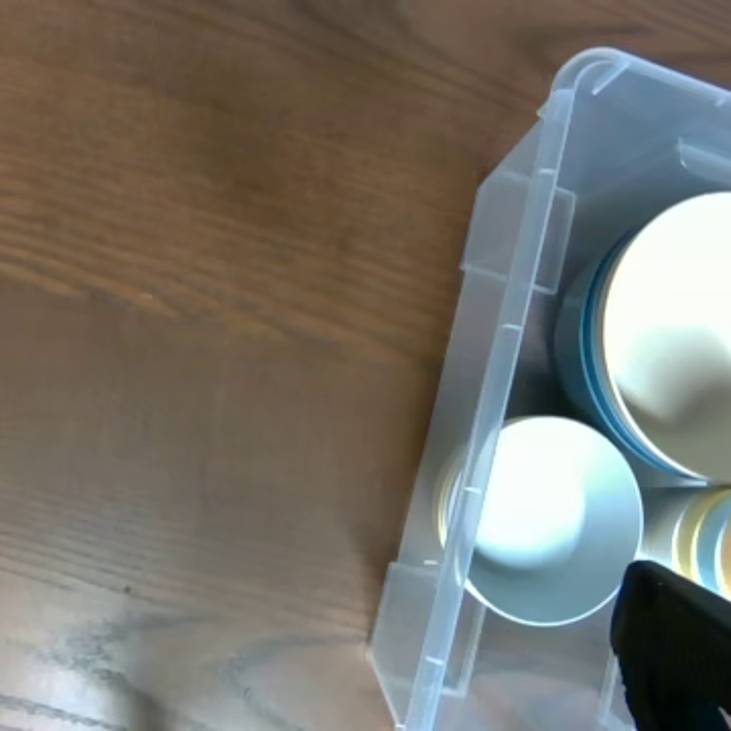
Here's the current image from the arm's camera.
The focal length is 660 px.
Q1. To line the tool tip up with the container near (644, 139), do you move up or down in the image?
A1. Up

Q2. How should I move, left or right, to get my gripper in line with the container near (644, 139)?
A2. Right

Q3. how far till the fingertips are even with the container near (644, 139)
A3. Approximately 33.9 cm

